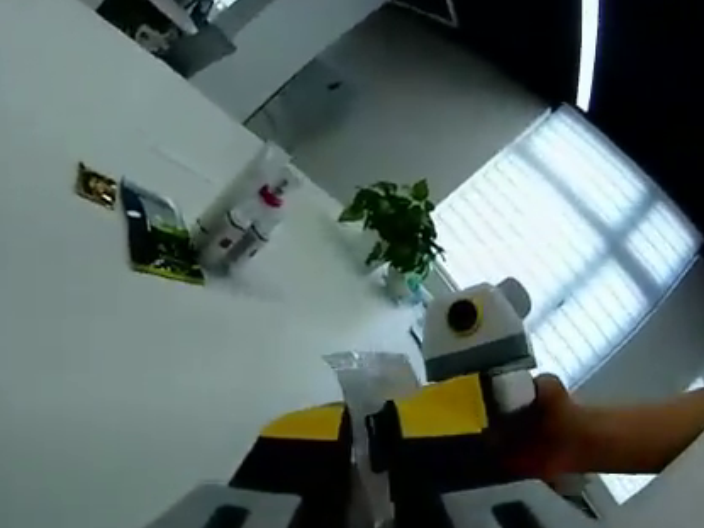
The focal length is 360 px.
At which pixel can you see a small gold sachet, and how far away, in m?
(95, 184), 0.358 m

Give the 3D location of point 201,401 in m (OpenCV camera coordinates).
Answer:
(-0.147, 0.135, 0.309)

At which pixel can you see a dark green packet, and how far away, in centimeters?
(162, 238), 41.6 centimeters

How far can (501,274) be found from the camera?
8.138 ft

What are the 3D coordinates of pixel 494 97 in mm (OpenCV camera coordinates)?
(1261, -1468, 2755)

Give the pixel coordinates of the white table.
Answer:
[9,340]

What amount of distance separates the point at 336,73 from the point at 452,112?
1.420m

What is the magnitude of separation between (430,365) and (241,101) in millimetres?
3227

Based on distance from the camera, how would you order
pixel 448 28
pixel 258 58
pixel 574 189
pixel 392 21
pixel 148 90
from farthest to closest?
pixel 392 21, pixel 448 28, pixel 258 58, pixel 574 189, pixel 148 90

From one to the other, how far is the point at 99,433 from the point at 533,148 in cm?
308.3

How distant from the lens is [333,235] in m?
1.301

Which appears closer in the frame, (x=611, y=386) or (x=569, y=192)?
(x=611, y=386)

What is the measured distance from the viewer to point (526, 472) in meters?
0.219

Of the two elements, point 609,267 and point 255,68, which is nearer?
point 609,267

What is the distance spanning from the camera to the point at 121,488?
17.6 centimetres

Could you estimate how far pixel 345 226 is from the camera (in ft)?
5.157

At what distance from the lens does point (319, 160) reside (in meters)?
3.305

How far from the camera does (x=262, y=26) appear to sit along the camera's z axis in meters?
2.390

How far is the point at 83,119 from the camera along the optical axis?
0.397 metres

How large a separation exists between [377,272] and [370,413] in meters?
1.333
